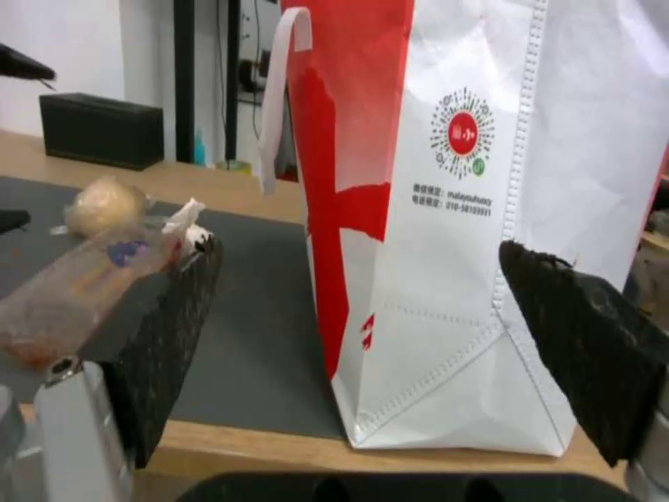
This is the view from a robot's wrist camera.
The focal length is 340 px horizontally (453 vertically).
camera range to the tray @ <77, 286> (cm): 35
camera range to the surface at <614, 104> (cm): 23
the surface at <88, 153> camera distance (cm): 75
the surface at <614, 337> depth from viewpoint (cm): 8
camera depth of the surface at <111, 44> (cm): 80
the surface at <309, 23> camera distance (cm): 27
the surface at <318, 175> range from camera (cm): 28
